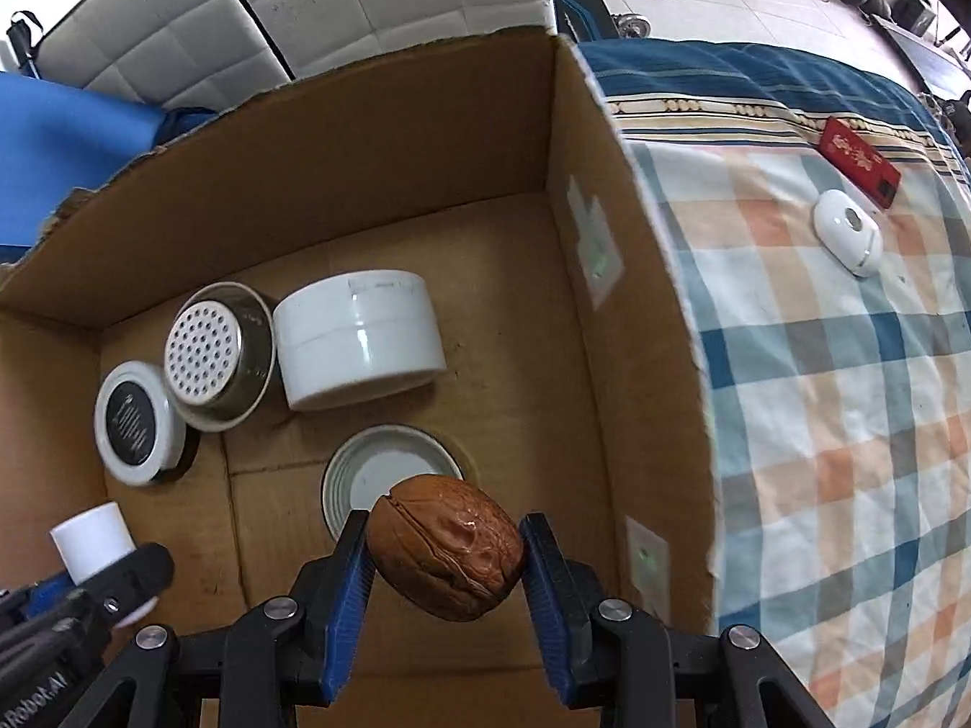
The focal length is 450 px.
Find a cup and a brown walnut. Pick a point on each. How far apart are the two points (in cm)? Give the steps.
Cup: at (94, 541), depth ≈ 11.8 cm
Brown walnut: at (446, 556), depth ≈ 9.7 cm
Difference in the image plane ≈ 12.7 cm
Depth difference = 11.8 - 9.7 = 2.1 cm
Straight-line distance = √(difference in the image plane² + depth difference²) = √(12.7² + 2.1²) = 12.9 cm
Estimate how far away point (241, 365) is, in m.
0.174
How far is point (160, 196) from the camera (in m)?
0.149
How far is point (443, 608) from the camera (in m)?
0.099
